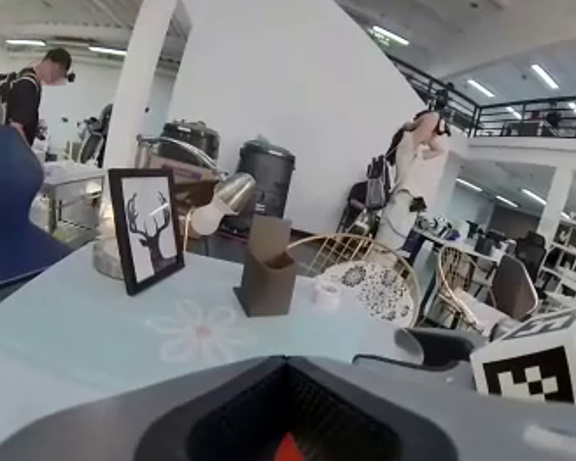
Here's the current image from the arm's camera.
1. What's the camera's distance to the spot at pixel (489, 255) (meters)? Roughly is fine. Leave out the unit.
1.62
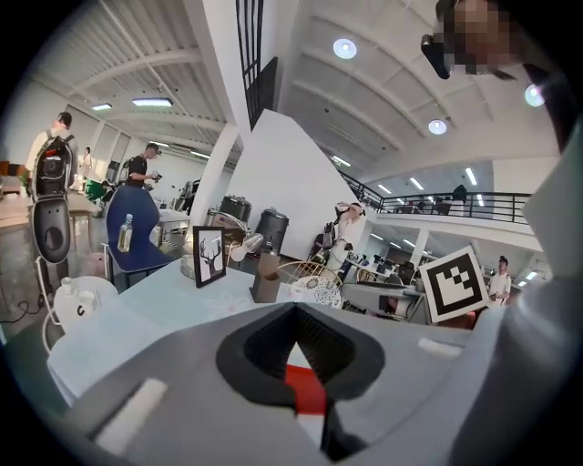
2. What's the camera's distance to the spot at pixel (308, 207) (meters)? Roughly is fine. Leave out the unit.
3.30
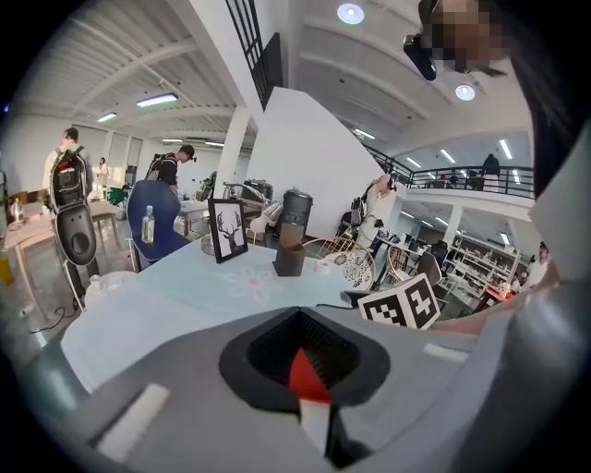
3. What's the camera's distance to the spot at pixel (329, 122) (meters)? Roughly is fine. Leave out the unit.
2.65
